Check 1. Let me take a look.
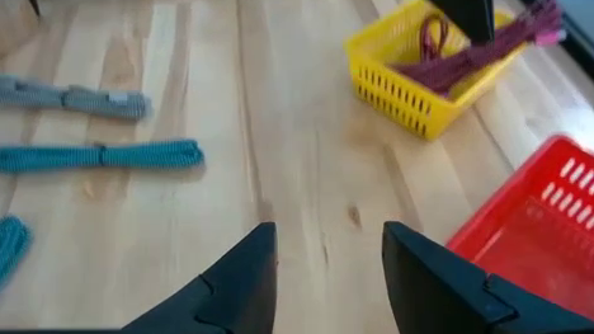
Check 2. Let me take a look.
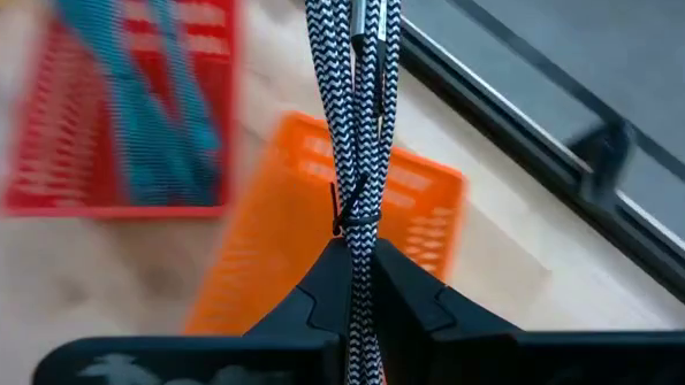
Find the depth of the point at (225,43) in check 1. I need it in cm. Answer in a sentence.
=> The point at (225,43) in check 1 lies at roughly 44.3 centimetres from the camera.
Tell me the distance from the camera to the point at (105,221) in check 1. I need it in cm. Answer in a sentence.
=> Looking through the camera, the point at (105,221) in check 1 is about 30.2 centimetres away.
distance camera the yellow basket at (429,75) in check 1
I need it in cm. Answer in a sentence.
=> The z-distance from the camera to the yellow basket at (429,75) in check 1 is 35.4 centimetres.
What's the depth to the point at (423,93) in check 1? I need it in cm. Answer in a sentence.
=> The point at (423,93) in check 1 lies at roughly 31.7 centimetres from the camera.
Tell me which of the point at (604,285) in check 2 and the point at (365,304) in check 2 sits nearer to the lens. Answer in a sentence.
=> Comparing the point at (604,285) in check 2 and the point at (365,304) in check 2, the smaller distance from the camera belongs to the point at (365,304) in check 2.
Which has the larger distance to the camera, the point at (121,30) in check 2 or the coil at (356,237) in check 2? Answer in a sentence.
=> Measured from the camera, the farther of the point at (121,30) in check 2 and the coil at (356,237) in check 2 is the point at (121,30) in check 2.
